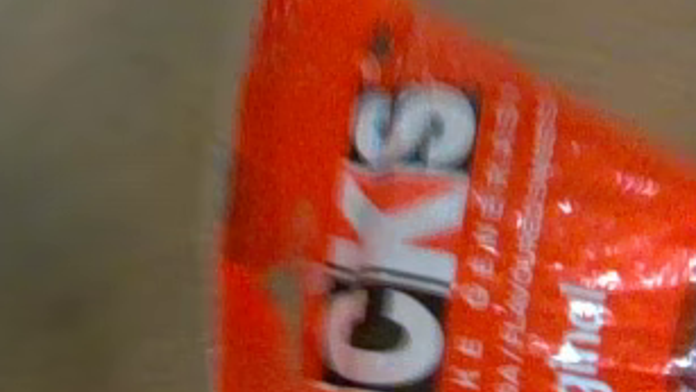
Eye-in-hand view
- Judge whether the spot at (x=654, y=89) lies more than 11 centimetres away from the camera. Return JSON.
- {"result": true}
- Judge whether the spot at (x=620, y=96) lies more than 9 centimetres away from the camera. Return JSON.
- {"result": true}
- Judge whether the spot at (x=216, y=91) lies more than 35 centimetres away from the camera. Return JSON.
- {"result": false}
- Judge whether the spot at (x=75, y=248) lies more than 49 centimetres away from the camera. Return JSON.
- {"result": false}
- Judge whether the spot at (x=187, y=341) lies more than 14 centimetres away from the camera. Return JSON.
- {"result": true}
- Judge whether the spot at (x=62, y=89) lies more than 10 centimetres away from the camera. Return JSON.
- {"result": true}
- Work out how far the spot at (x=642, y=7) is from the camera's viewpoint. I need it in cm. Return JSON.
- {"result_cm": 20}
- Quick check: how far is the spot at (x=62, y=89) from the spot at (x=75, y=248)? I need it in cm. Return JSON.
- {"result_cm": 7}
